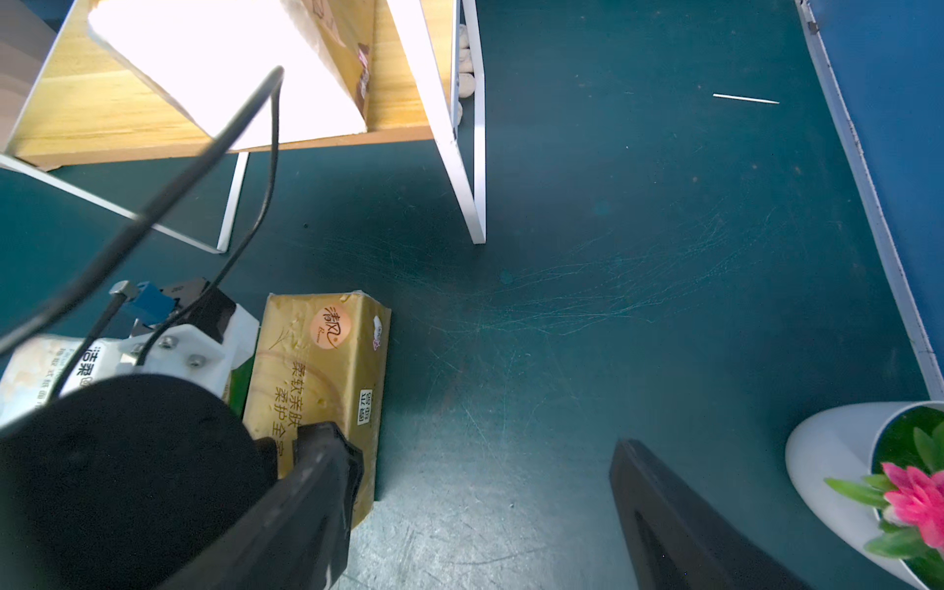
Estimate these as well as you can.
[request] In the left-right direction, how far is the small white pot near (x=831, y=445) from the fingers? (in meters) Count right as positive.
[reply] +0.236
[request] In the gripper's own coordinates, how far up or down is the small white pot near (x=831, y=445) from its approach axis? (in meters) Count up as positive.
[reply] -0.101
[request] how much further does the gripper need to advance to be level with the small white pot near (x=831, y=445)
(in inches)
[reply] 3.5
